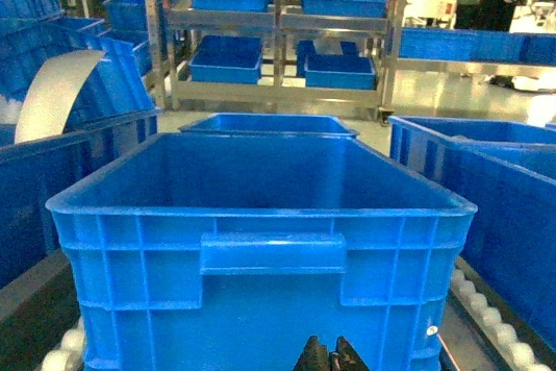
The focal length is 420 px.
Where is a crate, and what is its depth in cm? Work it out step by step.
Location: (260, 246)
Endpoints: (73, 267), (459, 250)
Apparent size = sqrt((459 - 73)**2 + (267 - 250)**2) = 386 px
True size ~ 29.2 cm
Distance = focal length * true size / apparent size = 420 * 29.2 / 386 = 31.8 cm
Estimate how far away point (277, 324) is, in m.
0.336
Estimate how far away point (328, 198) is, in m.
0.730
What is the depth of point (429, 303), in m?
0.346
